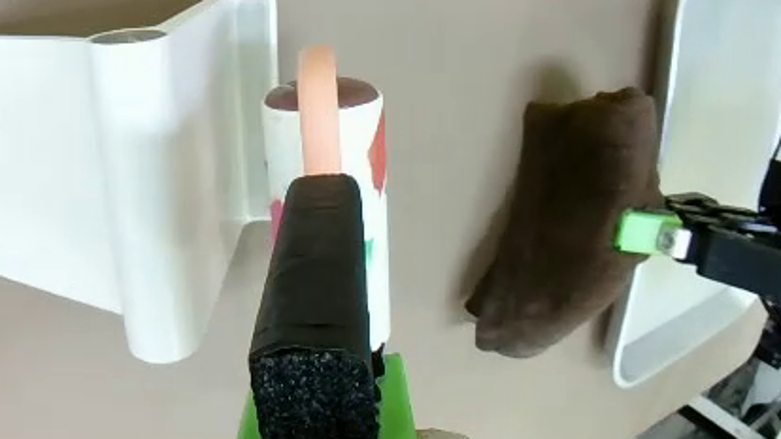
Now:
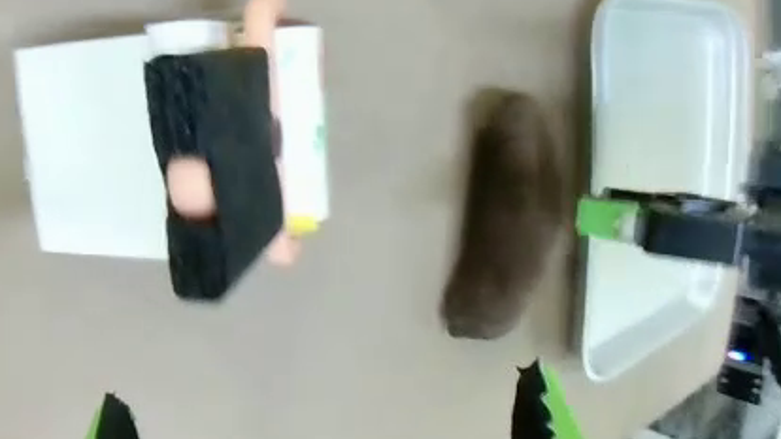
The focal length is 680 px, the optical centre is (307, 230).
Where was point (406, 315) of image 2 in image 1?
[423, 325]
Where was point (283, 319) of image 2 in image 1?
hidden
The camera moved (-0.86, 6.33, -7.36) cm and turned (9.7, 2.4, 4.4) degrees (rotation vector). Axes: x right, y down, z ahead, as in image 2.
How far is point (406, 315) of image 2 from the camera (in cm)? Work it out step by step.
In image 1: (423, 325)
Lens distortion: small
Corrected for the turn = (423, 325) rotated by (-9.7, -2.4, -4.4) degrees = (409, 437)
Shift in y = 437 − 315 = 122 px
Pixels from centre = 437 − 230 = 207 px
Depth = (focal length × move down − pixels from centre × move ahead) ÷ shift = (680 × 6.33 − 207 × (-7.36)) ÷ 122 = (4304.4 − (-1523.52)) ÷ 122 = 5827.92 ÷ 122 = 47.8 cm
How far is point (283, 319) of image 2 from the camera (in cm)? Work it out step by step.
In image 1: hidden, so can't triangulate
Depth ≈ 42.4 cm
